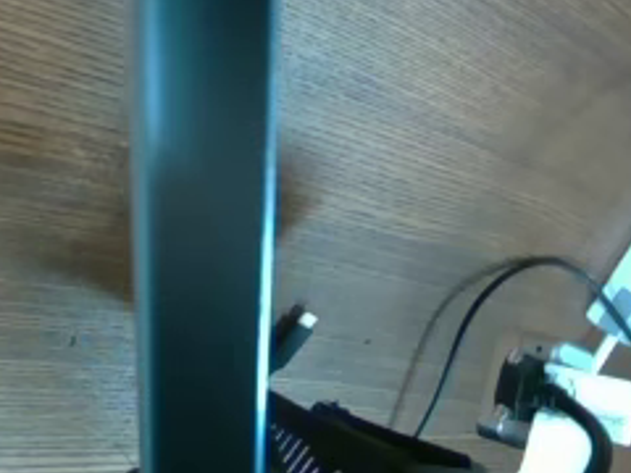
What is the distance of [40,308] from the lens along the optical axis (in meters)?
0.300

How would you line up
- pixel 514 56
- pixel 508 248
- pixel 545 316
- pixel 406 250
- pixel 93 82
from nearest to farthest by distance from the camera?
pixel 93 82 < pixel 514 56 < pixel 406 250 < pixel 508 248 < pixel 545 316

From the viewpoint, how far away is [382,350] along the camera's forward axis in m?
0.444

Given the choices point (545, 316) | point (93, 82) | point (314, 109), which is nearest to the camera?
point (93, 82)

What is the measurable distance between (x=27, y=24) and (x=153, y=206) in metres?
0.216

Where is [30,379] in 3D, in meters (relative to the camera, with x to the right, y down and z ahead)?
(-0.108, 0.054, 0.314)

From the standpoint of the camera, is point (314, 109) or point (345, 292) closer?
point (314, 109)

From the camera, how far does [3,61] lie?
246mm

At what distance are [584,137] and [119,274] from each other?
0.260 meters

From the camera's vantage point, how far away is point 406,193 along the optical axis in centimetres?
39.0

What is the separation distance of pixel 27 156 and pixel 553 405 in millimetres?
191

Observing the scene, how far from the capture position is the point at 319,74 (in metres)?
0.324

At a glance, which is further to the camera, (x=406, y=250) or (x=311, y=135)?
(x=406, y=250)

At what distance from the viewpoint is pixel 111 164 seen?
288 millimetres

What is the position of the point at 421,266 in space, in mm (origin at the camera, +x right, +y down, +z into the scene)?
(50, 14, 426)

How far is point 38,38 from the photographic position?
0.248 meters

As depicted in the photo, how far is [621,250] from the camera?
0.544 metres

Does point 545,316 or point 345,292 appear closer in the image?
point 345,292

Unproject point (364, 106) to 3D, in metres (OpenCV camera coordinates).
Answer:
(0.018, -0.052, 0.346)

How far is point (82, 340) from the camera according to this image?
1.050 ft

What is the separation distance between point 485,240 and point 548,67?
0.304ft

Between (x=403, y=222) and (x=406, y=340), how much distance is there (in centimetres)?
8.0

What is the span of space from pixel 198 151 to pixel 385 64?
0.299 m
